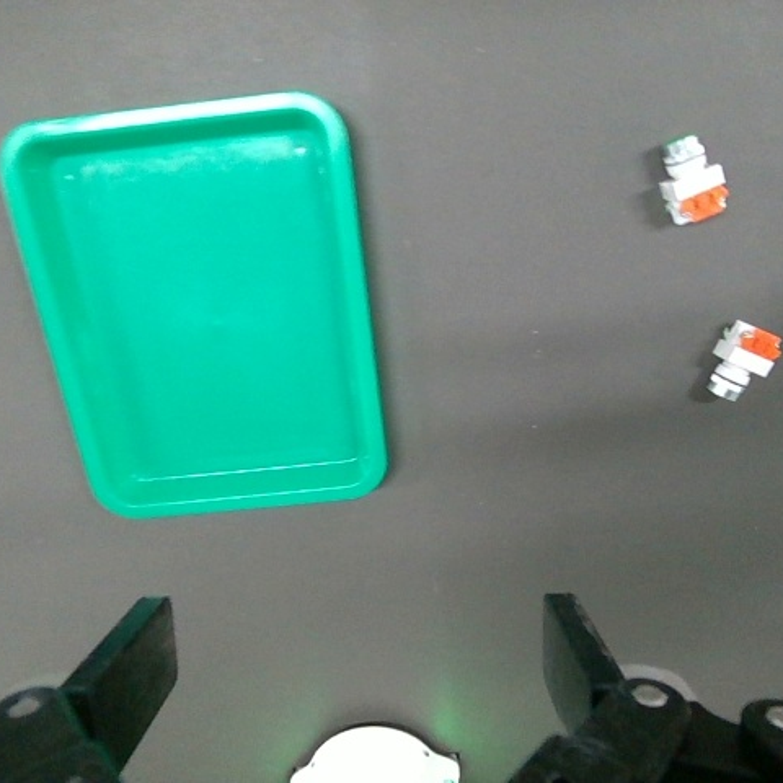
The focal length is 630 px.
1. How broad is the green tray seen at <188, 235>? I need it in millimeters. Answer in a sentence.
Measured across, the green tray seen at <188, 235> comes to 263 mm.
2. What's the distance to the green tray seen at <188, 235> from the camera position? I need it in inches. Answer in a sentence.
From where the picture was taken, the green tray seen at <188, 235> is about 20.2 in away.
